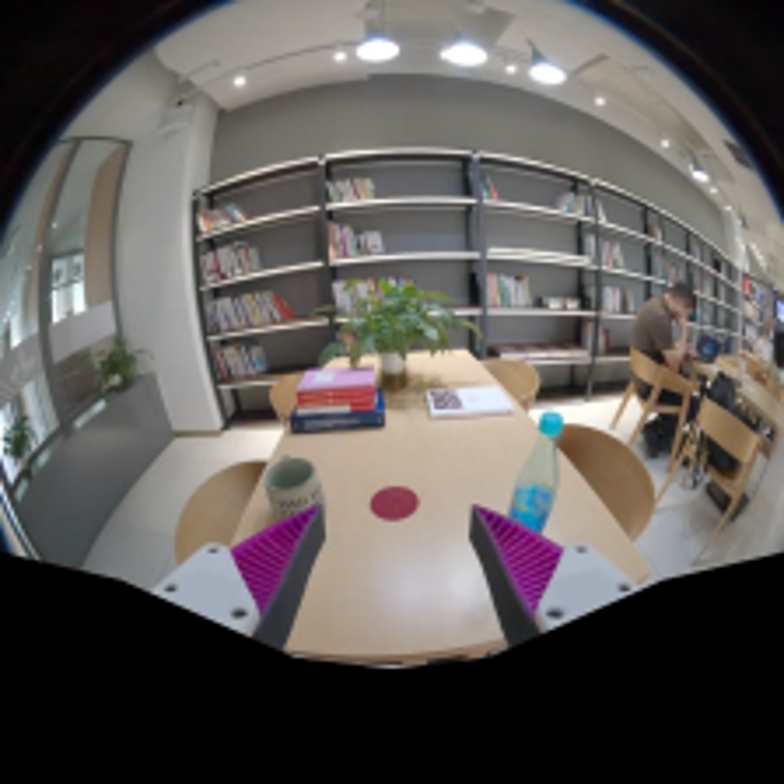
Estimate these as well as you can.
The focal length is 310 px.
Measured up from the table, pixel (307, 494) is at 7.4 cm.
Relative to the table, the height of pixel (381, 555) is 0.0 cm.
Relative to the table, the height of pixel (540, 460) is 16.6 cm.
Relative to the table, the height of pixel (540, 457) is 17.0 cm.
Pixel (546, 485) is 13.5 cm above the table.
